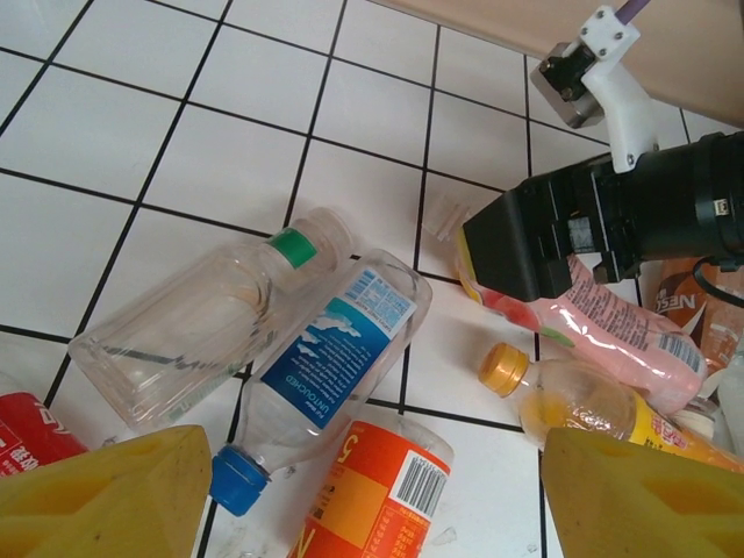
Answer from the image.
Prompt: If the bottle at [310, 386] were moved halfway toward the gold cap at [505, 365], would it then be right of the gold cap at [505, 365] in the camera's view?
Response: no

Prompt: If I exchange the positions of the bottle at [310, 386] and the gold cap at [505, 365], which way does the gold cap at [505, 365] travel in this photo, left or right?
Response: left

